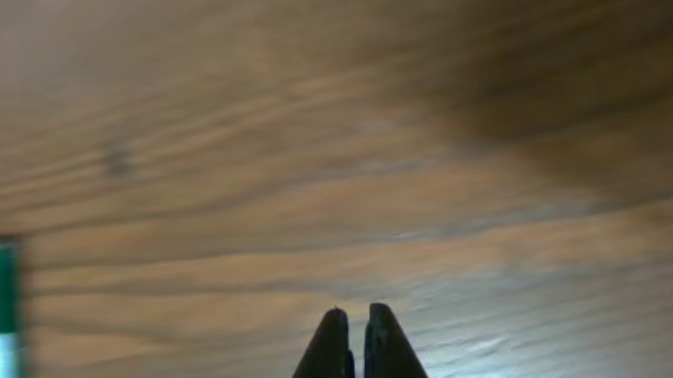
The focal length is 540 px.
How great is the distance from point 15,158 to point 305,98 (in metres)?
0.151

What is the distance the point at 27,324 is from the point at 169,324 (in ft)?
0.259

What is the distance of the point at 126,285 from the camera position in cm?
23.5

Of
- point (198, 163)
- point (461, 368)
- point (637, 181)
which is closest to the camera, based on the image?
point (637, 181)

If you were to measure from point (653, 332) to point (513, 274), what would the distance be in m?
0.045

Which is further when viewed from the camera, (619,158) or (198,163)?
(198,163)

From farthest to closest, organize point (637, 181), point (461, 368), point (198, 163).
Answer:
point (198, 163) > point (461, 368) > point (637, 181)

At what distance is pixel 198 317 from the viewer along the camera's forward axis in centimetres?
22.3

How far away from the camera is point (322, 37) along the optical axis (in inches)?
7.93

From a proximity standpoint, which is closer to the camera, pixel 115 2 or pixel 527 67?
pixel 527 67

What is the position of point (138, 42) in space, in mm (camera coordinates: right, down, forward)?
(-86, -64, 231)

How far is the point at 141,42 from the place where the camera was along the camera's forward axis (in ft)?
0.755

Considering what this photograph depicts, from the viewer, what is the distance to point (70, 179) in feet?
0.803

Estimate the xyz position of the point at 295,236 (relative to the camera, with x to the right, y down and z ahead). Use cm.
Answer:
(-1.5, 1.8, 20.7)

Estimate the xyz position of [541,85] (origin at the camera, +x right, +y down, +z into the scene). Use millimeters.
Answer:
(68, -34, 175)

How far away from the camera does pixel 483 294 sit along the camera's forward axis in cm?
18.4

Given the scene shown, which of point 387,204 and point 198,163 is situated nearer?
point 387,204

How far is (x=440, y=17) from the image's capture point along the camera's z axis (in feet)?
0.611

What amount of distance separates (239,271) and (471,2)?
0.133m

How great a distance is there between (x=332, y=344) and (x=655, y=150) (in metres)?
0.136

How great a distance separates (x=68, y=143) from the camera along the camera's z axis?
245 millimetres

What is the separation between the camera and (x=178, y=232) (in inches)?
8.87

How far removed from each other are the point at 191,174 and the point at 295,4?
0.081 metres
